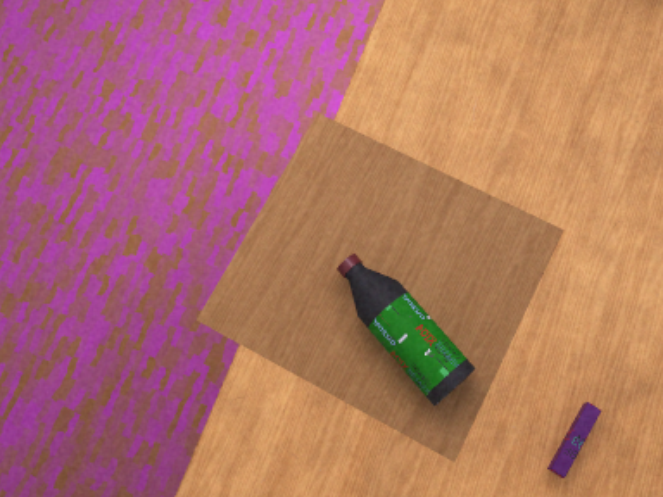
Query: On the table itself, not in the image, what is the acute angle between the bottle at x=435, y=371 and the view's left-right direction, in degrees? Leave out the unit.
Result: 50
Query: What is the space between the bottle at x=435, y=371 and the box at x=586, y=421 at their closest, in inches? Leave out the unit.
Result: 5.0
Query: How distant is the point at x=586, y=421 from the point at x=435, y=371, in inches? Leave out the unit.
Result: 7.2
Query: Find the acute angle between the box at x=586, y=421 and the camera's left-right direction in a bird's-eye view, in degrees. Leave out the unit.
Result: 56
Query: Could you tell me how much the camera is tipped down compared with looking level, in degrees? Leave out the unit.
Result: 75
